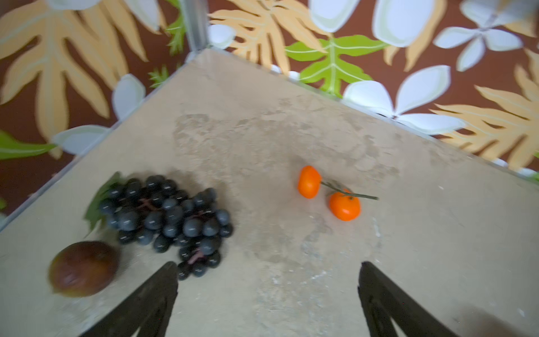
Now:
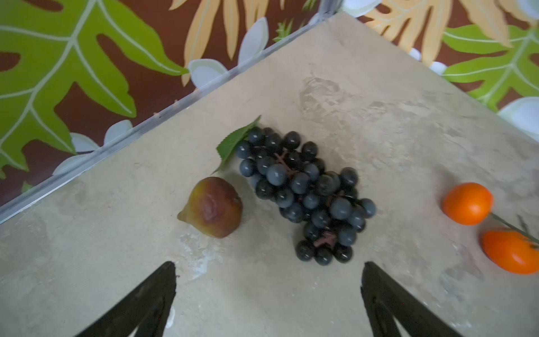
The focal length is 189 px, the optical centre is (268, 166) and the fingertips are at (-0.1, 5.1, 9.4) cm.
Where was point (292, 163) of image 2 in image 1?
[156, 202]
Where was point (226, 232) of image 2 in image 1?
[97, 286]
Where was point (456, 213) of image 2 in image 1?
[303, 192]
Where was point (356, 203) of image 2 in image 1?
[208, 217]
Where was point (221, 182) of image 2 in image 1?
[83, 246]
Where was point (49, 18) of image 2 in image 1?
out of view
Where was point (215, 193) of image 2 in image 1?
[69, 259]
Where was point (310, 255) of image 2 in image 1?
[185, 272]
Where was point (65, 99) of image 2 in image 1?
out of view
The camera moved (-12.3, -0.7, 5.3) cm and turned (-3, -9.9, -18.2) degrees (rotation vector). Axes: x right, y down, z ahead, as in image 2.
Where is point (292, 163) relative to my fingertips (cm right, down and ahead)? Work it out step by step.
Same point in image 1: (156, 202)
Lens distortion: small
With the camera's turn undone = (156, 202) rotated by (3, 9.9, 18.2) degrees = (193, 161)
Parallax in x = 193 - 292 = -99 px
Pixels from centre = 193 - 268 = -75 px
Depth = (focal length * move right - pixels from centre * move ahead) / parallax = (189 * (-12.3) - (-75) * 5.3) / (-99) = (-2324.7 - (-397.5)) / (-99) = -1927.2 / (-99) = 19.5 cm
Right of the camera = (x - centre x) * depth / focal length = (292 - 268) * 19.5 / 189 = 2.5 cm
Down from the camera = (y - centre y) * depth / focal length = (163 - 166) * 19.5 / 189 = -0.3 cm
From the fingertips = (right, down, depth) - fingertips = (2.5, -0.3, 19.5) - (-0.1, 5.1, 9.4) = (2.6, -5.4, 10.1) cm
Is that point where the fingertips would close? no
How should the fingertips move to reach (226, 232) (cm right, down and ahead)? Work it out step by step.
Same point in image 1: (97, 286)
Lens distortion: small
With the camera's turn undone = (97, 286) rotated by (3, 9.9, 18.2) degrees = (130, 213)
Parallax in x = 130 - 226 = -96 px
Pixels from centre = 130 - 268 = -138 px
Depth = (focal length * move right - pixels from centre * move ahead) / parallax = (189 * (-12.3) - (-138) * 5.3) / (-96) = (-2324.7 - (-731.4)) / (-96) = -1593.3 / (-96) = 16.6 cm
Right of the camera ~ -3.7 cm
Down from the camera ~ 5.4 cm
From the fingertips = (right, down, depth) - fingertips = (-3.7, 5.4, 16.6) - (-0.1, 5.1, 9.4) = (-3.6, 0.3, 7.2) cm
Is that point where the fingertips would close? no
